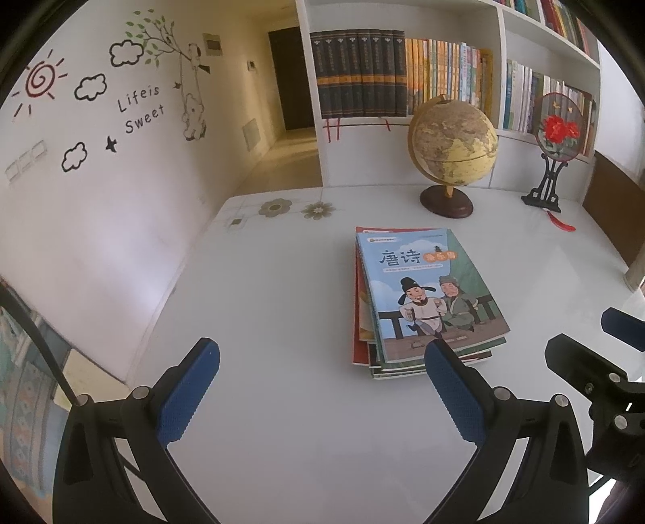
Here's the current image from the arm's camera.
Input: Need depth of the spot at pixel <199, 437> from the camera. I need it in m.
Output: Around 0.239 m
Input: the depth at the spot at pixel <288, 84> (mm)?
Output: Around 3373 mm
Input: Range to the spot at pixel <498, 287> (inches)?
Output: Around 13.7 in
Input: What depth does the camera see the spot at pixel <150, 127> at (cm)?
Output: Around 110.0 cm
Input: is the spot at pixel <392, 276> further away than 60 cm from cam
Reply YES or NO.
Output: NO
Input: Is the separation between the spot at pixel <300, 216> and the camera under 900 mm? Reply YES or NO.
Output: YES
